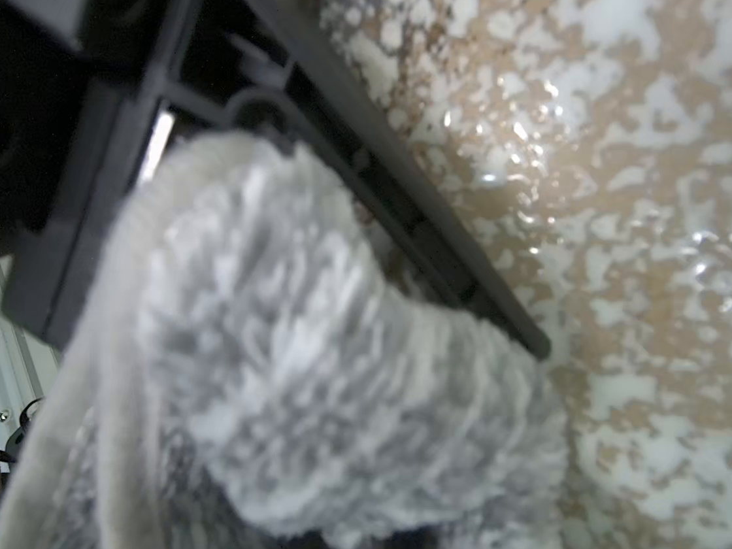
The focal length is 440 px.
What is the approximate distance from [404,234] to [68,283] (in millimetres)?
54

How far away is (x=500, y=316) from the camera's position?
0.256 ft

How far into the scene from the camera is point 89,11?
46 millimetres

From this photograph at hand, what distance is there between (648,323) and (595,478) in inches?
1.28

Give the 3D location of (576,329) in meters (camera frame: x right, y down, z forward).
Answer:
(0.037, 0.009, 0.080)

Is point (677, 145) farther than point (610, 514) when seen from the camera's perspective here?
No

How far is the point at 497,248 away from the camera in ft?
0.253

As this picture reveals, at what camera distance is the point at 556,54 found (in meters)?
0.066

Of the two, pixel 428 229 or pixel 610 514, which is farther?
pixel 610 514

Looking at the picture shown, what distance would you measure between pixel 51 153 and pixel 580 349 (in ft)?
0.295

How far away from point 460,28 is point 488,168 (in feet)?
0.069

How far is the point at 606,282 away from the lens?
7.6 cm

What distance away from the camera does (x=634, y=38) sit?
63mm

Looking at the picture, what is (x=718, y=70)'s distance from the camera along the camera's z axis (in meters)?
0.062

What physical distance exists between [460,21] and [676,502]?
3.56 inches

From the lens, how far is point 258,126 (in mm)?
64

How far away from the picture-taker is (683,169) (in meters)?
0.067

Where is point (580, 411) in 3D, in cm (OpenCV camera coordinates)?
(4.0, 2.4, 8.4)

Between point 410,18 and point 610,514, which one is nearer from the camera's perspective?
point 410,18

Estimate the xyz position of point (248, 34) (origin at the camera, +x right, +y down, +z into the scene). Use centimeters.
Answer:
(-1.7, -3.1, 6.0)

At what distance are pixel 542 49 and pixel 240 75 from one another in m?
0.045
